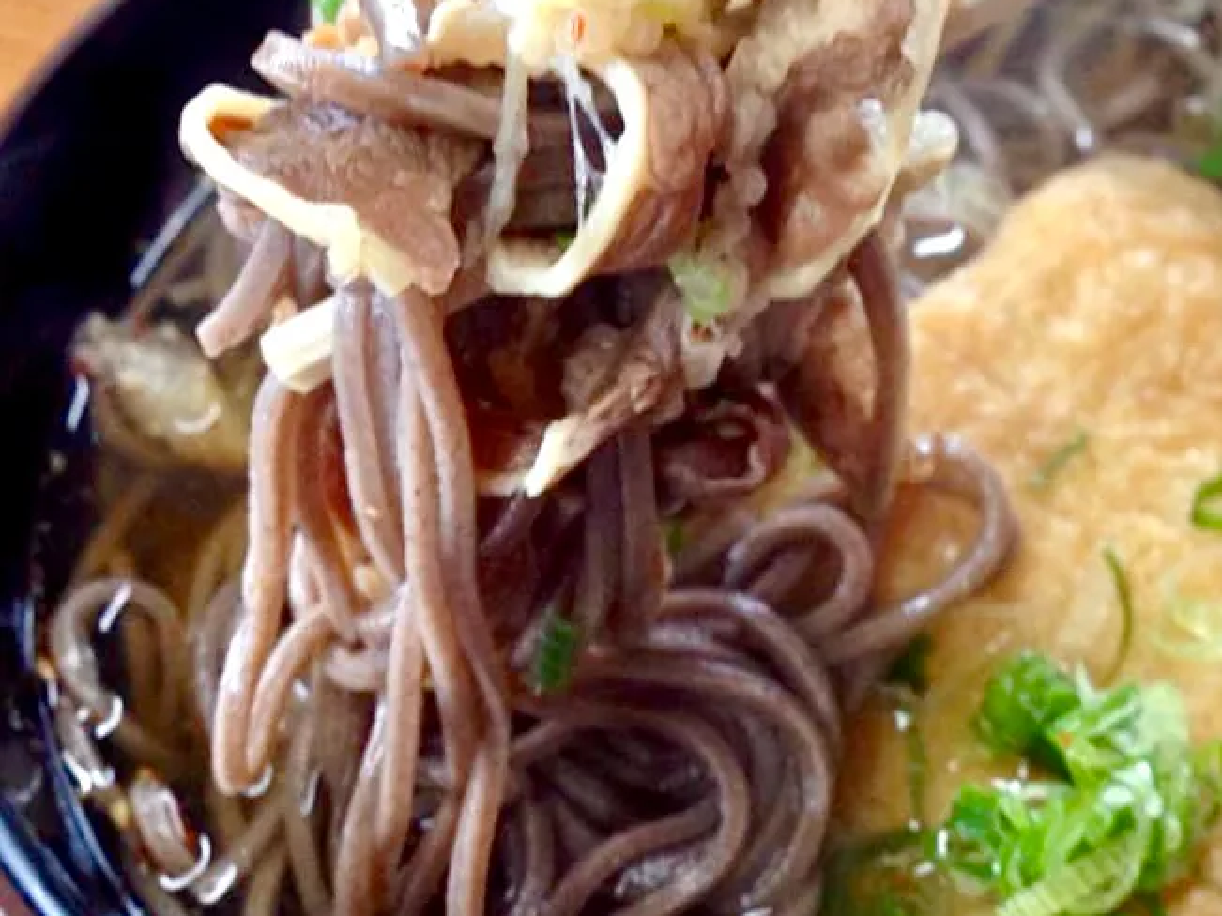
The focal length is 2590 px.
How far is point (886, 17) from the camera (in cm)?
21.5
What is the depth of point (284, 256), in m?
0.225
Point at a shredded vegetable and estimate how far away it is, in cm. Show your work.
Location: (1123, 610)
Edges: (1112, 680), (1115, 550)
Span in the image = sqrt((1115 - 1112)**2 + (680 - 550)**2) = 130 px
Real span ~ 1.4 cm
Depth = focal length * real span / span in the image = 2590 * 1.4 / 130 = 27.9 cm
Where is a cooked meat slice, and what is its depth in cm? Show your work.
Location: (338, 181)
Edges: (184, 113), (455, 237)
Span in the image = sqrt((455 - 184)**2 + (237 - 113)**2) = 298 px
Real span ~ 2.4 cm
Depth = focal length * real span / span in the image = 2590 * 2.4 / 298 = 20.9 cm
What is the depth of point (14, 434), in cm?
28.1
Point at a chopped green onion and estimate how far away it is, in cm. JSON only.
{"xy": [1085, 815], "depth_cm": 25.2}
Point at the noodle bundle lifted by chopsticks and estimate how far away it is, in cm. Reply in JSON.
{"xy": [571, 447], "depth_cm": 22.0}
